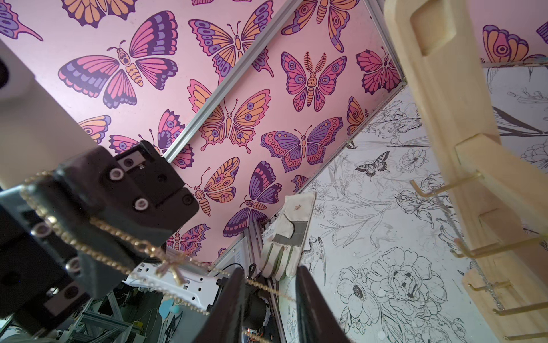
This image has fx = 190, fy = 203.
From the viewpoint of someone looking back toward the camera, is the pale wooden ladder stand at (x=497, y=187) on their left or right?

left

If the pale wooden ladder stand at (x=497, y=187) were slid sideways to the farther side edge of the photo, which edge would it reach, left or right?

left

